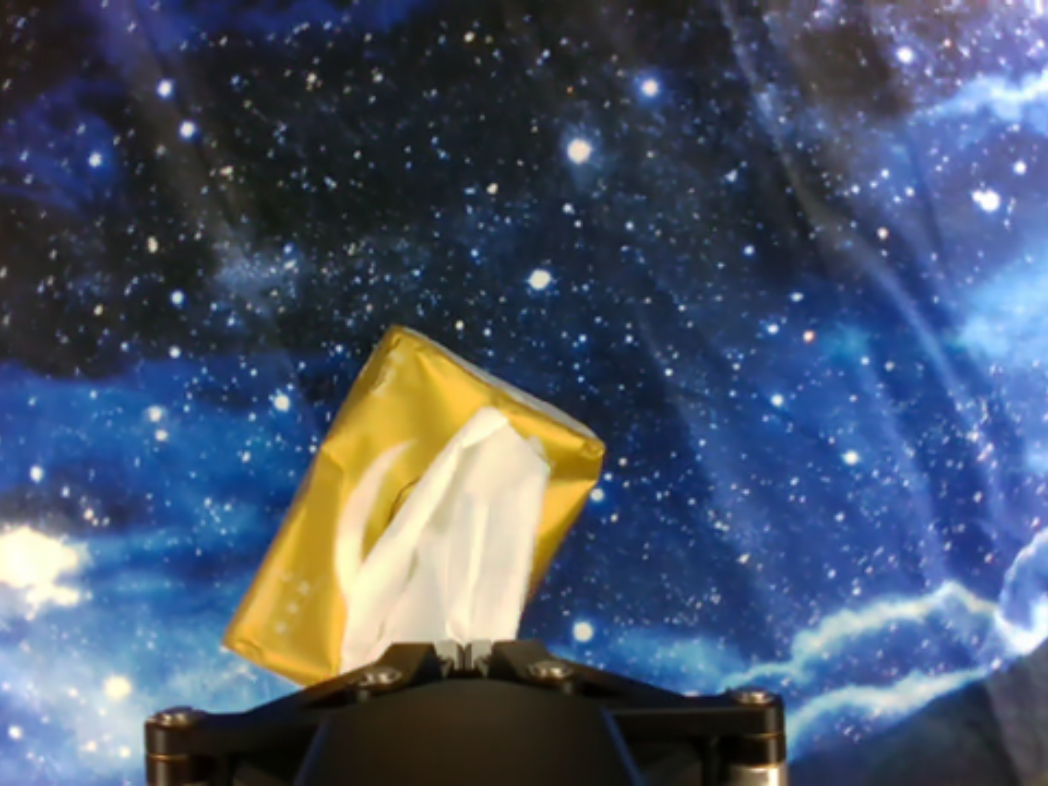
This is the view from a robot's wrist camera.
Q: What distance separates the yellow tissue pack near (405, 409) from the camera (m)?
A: The scene depth at the yellow tissue pack near (405, 409) is 0.346 m.
